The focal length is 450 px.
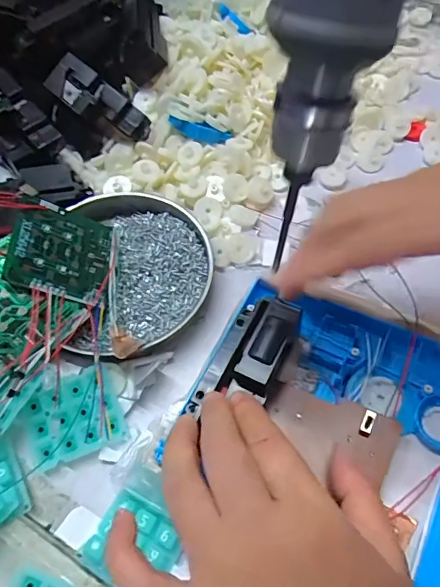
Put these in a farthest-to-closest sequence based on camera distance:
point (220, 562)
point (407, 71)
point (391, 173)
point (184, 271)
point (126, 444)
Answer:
point (407, 71), point (391, 173), point (184, 271), point (126, 444), point (220, 562)

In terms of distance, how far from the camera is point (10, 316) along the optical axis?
0.284 meters

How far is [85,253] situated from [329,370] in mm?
186

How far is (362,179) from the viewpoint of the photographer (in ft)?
1.296

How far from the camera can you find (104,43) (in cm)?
42.1

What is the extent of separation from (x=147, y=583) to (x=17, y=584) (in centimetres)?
10.2

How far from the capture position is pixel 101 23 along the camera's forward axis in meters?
0.411

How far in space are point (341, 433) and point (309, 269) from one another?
94 mm

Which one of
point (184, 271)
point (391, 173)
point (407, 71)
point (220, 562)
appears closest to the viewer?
point (220, 562)

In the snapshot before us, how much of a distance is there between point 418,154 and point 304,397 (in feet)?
0.875

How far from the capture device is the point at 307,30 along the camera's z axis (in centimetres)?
10.7

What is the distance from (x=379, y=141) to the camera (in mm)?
406

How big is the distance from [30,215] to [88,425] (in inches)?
5.79

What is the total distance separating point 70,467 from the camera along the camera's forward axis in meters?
0.281

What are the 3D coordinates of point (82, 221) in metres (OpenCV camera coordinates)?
(-0.102, -0.053, 0.333)

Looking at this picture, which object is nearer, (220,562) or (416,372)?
(220,562)

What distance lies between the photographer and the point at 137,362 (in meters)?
0.307

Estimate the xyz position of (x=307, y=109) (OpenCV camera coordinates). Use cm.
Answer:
(2.4, -5.0, 12.3)

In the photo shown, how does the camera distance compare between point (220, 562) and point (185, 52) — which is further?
point (185, 52)

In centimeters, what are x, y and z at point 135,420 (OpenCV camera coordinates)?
(-5.5, 8.3, 29.3)

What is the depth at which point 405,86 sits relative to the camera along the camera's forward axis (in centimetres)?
43.6

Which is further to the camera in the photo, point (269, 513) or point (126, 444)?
point (126, 444)
